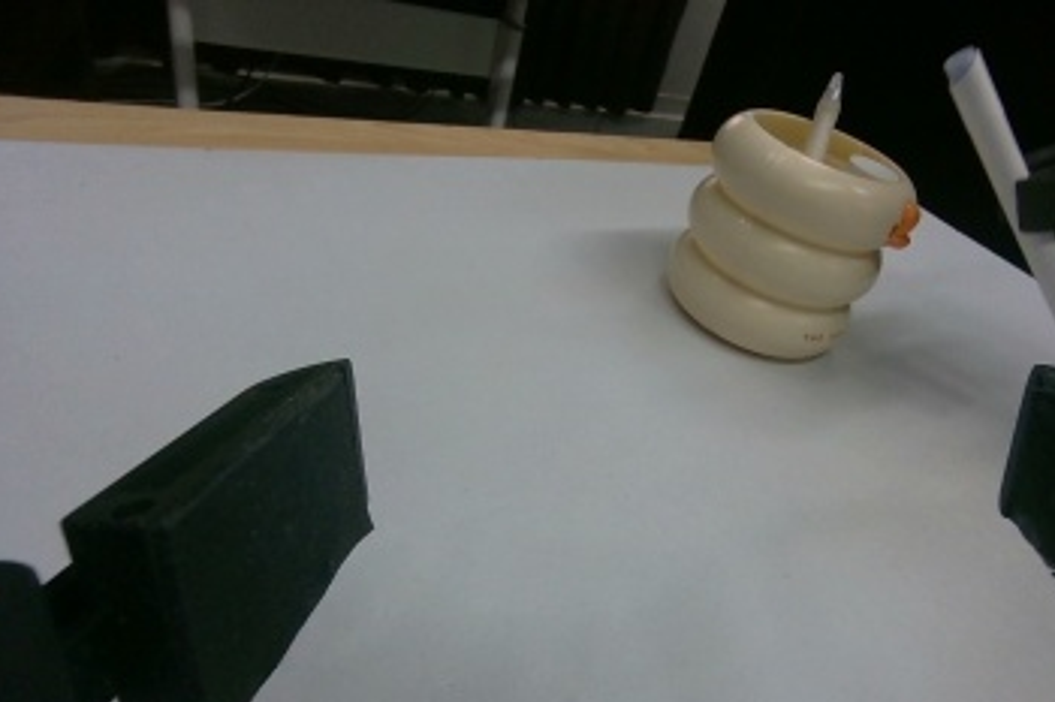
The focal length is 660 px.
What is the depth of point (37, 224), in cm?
24.9
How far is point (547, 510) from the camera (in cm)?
21.6
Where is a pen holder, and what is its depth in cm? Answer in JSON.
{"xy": [797, 218], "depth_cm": 28.6}
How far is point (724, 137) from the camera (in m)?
0.304
